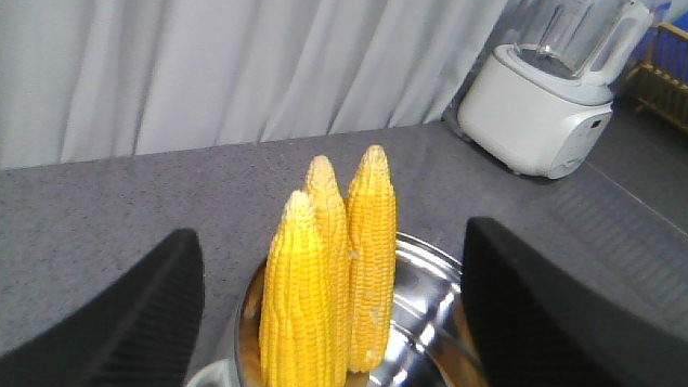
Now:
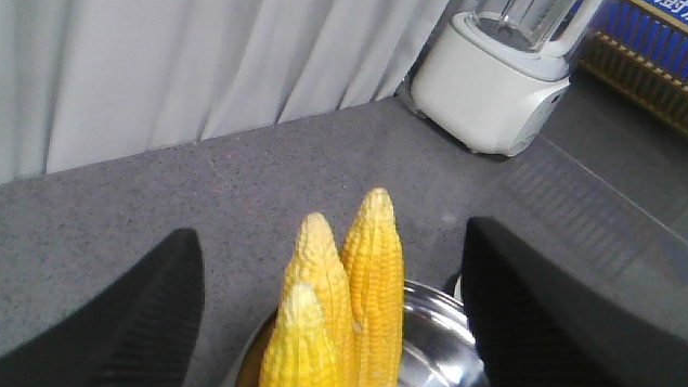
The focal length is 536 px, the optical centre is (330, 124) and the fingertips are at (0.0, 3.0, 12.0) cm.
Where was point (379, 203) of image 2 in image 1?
[375, 155]
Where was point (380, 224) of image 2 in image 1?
[375, 172]
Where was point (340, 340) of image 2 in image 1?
[335, 252]
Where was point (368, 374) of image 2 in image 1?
[363, 295]
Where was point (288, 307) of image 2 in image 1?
[289, 205]
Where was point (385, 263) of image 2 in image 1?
[377, 203]
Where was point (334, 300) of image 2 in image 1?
[331, 220]
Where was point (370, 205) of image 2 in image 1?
[368, 157]
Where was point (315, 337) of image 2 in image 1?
[307, 228]
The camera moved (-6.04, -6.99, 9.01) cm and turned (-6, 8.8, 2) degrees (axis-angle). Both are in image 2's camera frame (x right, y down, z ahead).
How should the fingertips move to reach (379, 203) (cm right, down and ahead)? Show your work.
Match in image 1: (375, 155)
Lens distortion: small
With the camera's turn undone = (375, 155) rotated by (6, -8.8, -2) degrees = (293, 99)
Disparity in y = 99 - 203 = -104 px
Pixels from centre = 99 - 124 = -25 px
Depth = (focal length * move down - pixels from centre * move ahead) / disparity = (536 * (-6.99) - (-25) * 9.01) / (-104) = (-3746.64 - (-225.25)) / (-104) = -3521.39 / (-104) = 33.9 cm
Right of the camera = (x - centre x) * depth / focal length = (379 - 330) * 33.9 / 536 = 3.1 cm
Down from the camera = (y - centre y) * depth / focal length = (203 - 124) * 33.9 / 536 = 5.0 cm
Offset = (right, down, depth) - fingertips = (3.1, 5.0, 33.9) - (0.0, 3.0, 12.0) = (3.1, 2.0, 21.9) cm
Is that point where the fingertips would close? no
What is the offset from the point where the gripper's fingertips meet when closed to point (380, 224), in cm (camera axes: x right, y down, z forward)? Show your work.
Match in image 1: (375, 172)
Lens distortion: small
With the camera's turn undone = (375, 172) rotated by (6, -8.8, -2) degrees = (293, 115)
Disparity in y = 115 - 224 = -109 px
Pixels from centre = 115 - 124 = -9 px
Depth = (focal length * move down - pixels from centre * move ahead) / disparity = (536 * (-6.99) - (-9) * 9.01) / (-109) = (-3746.64 - (-81.09)) / (-109) = -3665.55 / (-109) = 33.6 cm
Right of the camera = (x - centre x) * depth / focal length = (380 - 330) * 33.6 / 536 = 3.1 cm
Down from the camera = (y - centre y) * depth / focal length = (224 - 124) * 33.6 / 536 = 6.3 cm
Offset = (right, down, depth) - fingertips = (3.1, 6.3, 33.6) - (0.0, 3.0, 12.0) = (3.1, 3.3, 21.6) cm
Is that point where the fingertips would close? no
